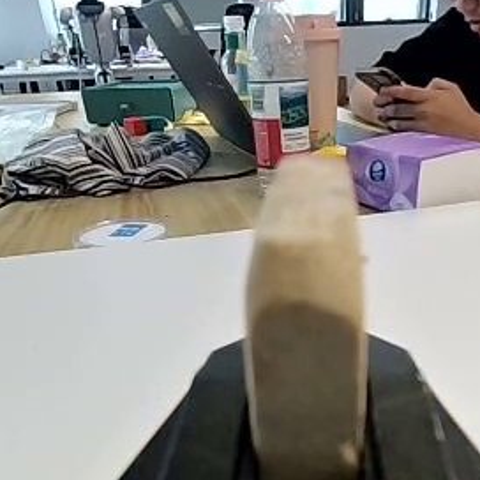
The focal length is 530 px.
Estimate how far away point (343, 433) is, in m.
0.061
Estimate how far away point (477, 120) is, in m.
0.702
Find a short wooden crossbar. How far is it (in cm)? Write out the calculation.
Position in the image: (306, 295)
Edges: (249, 416), (364, 416)
Size in the image = 364 − 249 = 115 px
Real size ≈ 1.3 cm
Depth = focal length × real size / size in the image = 530 × 1.3 / 115 = 6.0 cm
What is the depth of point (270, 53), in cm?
53.8
